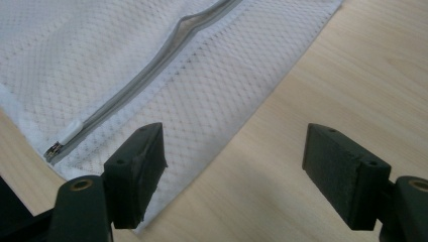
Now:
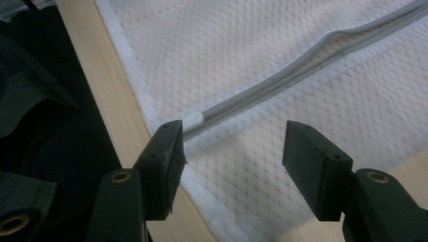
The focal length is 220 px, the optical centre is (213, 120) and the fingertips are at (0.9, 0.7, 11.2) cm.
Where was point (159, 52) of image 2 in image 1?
[33, 80]
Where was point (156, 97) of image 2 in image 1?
[39, 120]
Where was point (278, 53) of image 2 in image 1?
[146, 50]
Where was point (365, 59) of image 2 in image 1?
[214, 33]
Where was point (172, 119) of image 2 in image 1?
[58, 136]
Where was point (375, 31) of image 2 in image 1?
[220, 9]
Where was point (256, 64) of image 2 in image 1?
[129, 64]
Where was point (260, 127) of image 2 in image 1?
[142, 115]
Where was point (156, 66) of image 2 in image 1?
[32, 93]
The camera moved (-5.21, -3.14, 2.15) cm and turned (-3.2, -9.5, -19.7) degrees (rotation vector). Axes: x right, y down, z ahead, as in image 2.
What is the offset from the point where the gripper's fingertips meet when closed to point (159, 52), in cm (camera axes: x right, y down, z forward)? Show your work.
Match in image 1: (33, 80)
Lens distortion: small
Without the rotation = (33, 80) rotated by (3.2, 9.5, 19.7) degrees = (107, 24)
Shift in x = 107 - 159 = -52 px
Pixels from centre = 107 - 213 = -106 px
Depth = (focal length × move right - pixels from centre × move ahead) / shift = (220 × (-5.21) - (-106) × 2.15) / (-52) = (-1146.2 - (-227.9)) / (-52) = -918.3 / (-52) = 17.7 cm
Right of the camera = (x - centre x) × depth / focal length = (159 - 213) × 17.7 / 220 = -4.3 cm
Down from the camera = (y - centre y) × depth / focal length = (52 - 120) × 17.7 / 220 = -5.5 cm
Offset = (right, down, depth) - fingertips = (-4.3, -5.5, 17.7) - (0.9, 0.7, 11.2) = (-5.2, -6.2, 6.5) cm
Between the fingers? no
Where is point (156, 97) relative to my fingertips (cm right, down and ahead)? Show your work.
Match in image 1: (39, 120)
Lens distortion: small
Without the rotation = (39, 120) rotated by (3.2, 9.5, 19.7) degrees = (101, 61)
Shift in x = 101 - 156 = -55 px
Pixels from centre = 101 - 213 = -112 px
Depth = (focal length × move right - pixels from centre × move ahead) / shift = (220 × (-5.21) - (-112) × 2.15) / (-55) = (-1146.2 - (-240.8)) / (-55) = -905.4 / (-55) = 16.5 cm
Right of the camera = (x - centre x) × depth / focal length = (156 - 213) × 16.5 / 220 = -4.3 cm
Down from the camera = (y - centre y) × depth / focal length = (97 - 120) × 16.5 / 220 = -1.7 cm
Offset = (right, down, depth) - fingertips = (-4.3, -1.7, 16.5) - (0.9, 0.7, 11.2) = (-5.2, -2.4, 5.3) cm
Between the fingers? no
